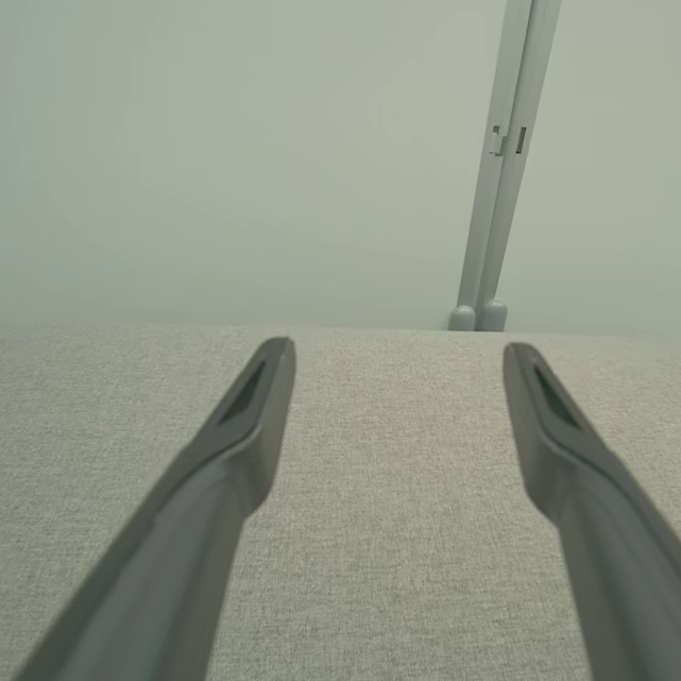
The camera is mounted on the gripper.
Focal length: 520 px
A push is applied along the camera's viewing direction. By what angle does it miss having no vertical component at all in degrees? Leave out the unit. 31
